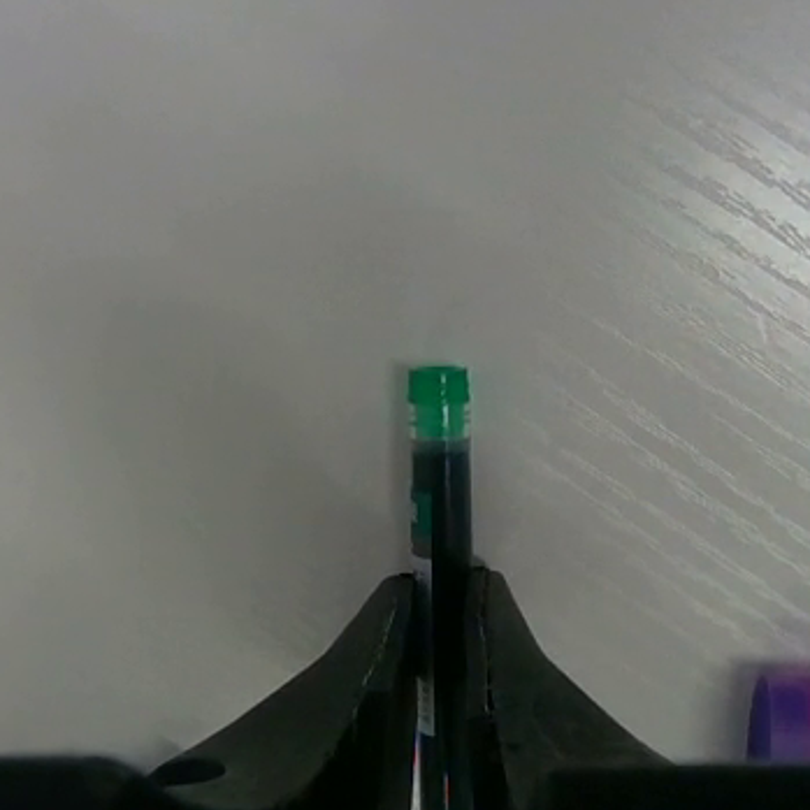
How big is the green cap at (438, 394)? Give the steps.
True size ≈ 1.1 cm
Opposite edges: (438, 365), (438, 439)
Size in the image = 439 - 365 = 74 px
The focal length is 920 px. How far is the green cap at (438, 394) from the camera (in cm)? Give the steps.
Depth = focal length · true size / size in the image = 920 · 1.1 / 74 = 13.7 cm
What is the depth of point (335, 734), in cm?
8.2
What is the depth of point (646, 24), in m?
0.132
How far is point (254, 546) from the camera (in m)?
0.151
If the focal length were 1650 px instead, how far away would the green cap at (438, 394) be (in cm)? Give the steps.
Depth = focal length · true size / size in the image = 1650 · 1.1 / 74 = 24.5 cm
